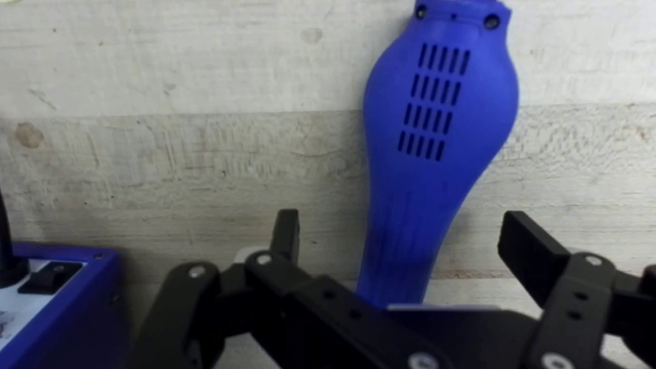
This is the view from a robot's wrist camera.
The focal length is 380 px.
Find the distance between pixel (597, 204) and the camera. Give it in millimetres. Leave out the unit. 185
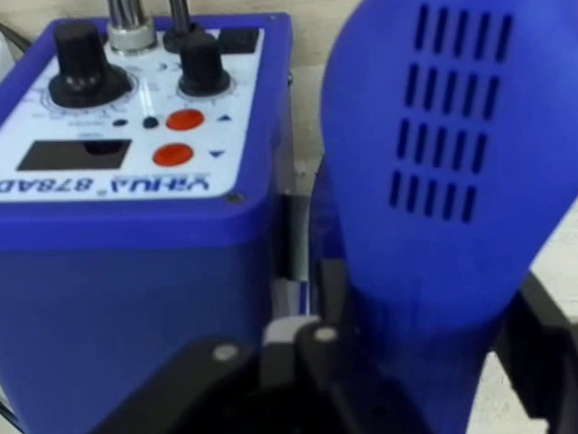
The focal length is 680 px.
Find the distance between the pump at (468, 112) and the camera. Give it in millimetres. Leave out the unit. 123
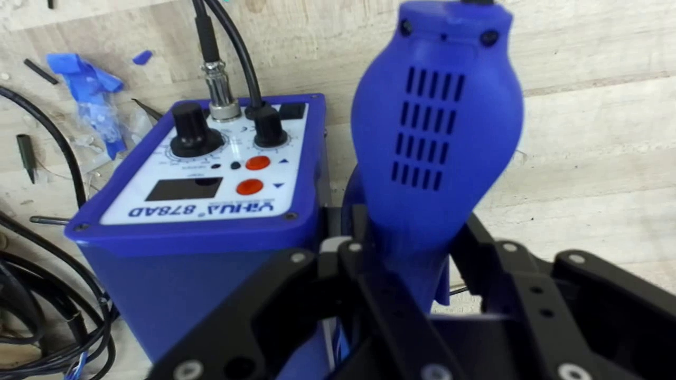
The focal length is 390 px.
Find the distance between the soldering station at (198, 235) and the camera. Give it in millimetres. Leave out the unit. 145
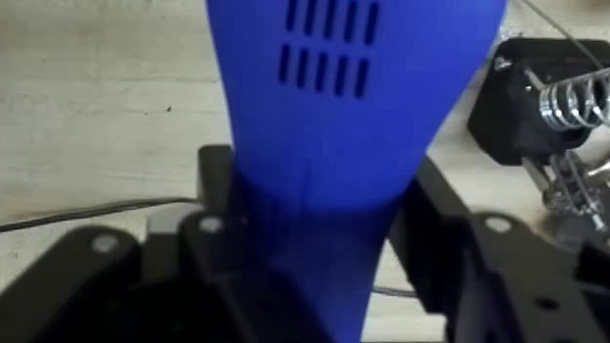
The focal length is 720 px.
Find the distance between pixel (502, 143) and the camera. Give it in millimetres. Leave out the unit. 355
